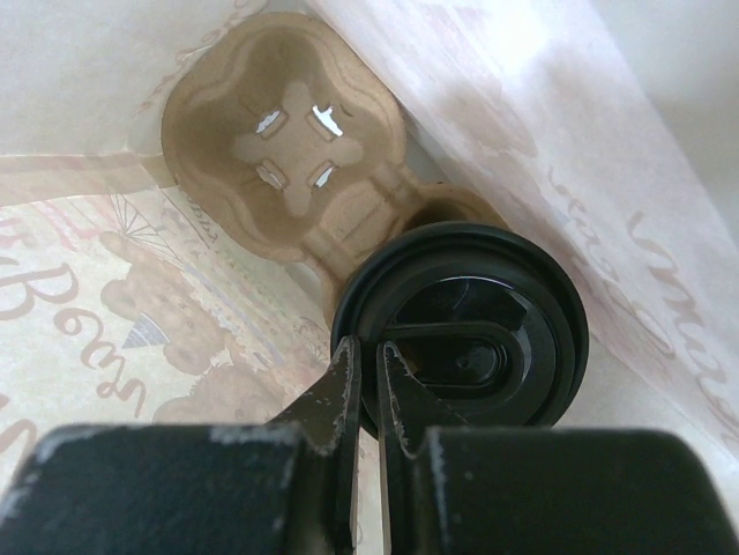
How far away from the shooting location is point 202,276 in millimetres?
199

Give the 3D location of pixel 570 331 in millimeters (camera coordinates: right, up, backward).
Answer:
(66, -16, -150)

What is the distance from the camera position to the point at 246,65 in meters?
0.21

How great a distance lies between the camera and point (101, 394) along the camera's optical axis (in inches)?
4.81

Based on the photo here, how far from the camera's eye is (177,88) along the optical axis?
20.9cm

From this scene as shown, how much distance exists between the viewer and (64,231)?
147 millimetres

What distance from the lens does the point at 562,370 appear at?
0.15m

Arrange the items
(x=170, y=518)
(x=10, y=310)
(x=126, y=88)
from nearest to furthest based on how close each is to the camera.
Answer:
(x=170, y=518)
(x=10, y=310)
(x=126, y=88)

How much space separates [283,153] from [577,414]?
226mm

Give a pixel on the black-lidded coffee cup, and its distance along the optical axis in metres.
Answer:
[497, 334], 0.147 metres

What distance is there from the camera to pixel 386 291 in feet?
0.48

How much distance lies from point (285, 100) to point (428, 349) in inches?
5.96

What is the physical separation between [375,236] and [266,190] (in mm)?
64

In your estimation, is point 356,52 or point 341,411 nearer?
point 341,411

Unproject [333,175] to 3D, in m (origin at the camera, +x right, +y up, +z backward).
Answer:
(-0.021, 0.055, -0.234)

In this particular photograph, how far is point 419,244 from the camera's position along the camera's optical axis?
0.15 metres

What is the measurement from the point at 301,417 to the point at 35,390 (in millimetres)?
76

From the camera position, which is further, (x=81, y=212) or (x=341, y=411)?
(x=81, y=212)
